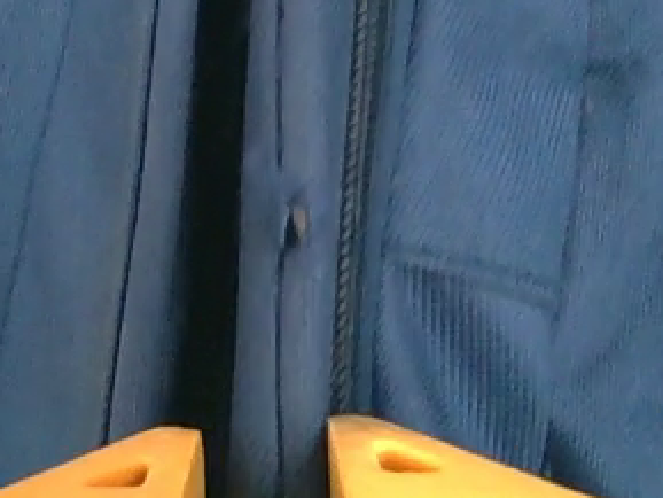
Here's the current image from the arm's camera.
Q: Find the depth of pixel (255, 372). I need it in m.
A: 0.093
Q: How far away does pixel (313, 333) sit from the point where this was shot? I need it in m.
A: 0.093
Q: Give me the range from the camera to pixel (563, 170). I need it in m.
A: 0.118
Q: How far are pixel (345, 40) and pixel (65, 83) from each other? I need it in m.
A: 0.044
Q: Need depth of pixel (345, 40) from the camera. I need it in m.
A: 0.101
Q: I want to know how far pixel (439, 317) is from the camera. I need it in m.
A: 0.106
